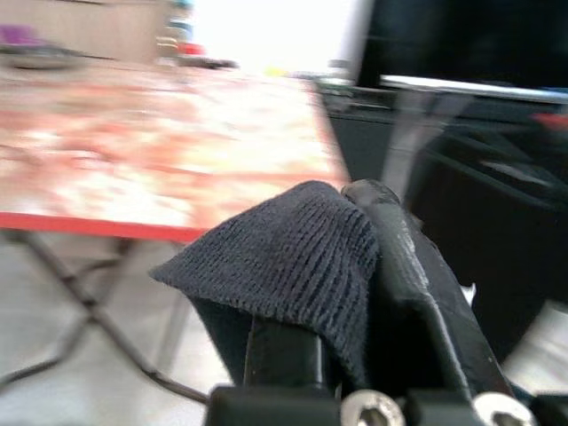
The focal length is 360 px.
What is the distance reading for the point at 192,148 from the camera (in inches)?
20.94

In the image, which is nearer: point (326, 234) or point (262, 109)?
point (326, 234)

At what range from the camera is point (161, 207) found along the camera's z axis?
14.48 inches

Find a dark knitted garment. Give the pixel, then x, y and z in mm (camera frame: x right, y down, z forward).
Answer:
(294, 257), at (2, 8, 60)

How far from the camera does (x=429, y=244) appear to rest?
69 millimetres

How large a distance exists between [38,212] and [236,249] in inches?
13.47

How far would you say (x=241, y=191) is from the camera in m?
0.428

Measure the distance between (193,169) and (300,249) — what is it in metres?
0.424

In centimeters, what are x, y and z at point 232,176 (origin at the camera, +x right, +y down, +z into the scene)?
(-6.6, -4.1, 46.4)

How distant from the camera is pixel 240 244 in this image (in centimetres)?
6.6

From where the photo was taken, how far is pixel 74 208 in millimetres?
344

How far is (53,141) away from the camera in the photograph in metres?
0.484

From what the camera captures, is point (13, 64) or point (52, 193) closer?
point (52, 193)

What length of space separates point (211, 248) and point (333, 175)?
18.06 inches

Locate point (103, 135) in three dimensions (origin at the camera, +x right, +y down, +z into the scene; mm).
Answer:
(-270, -108, 532)

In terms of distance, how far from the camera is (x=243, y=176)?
1.539 ft

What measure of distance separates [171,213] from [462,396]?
0.333 meters

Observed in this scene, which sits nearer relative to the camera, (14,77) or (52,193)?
(52,193)
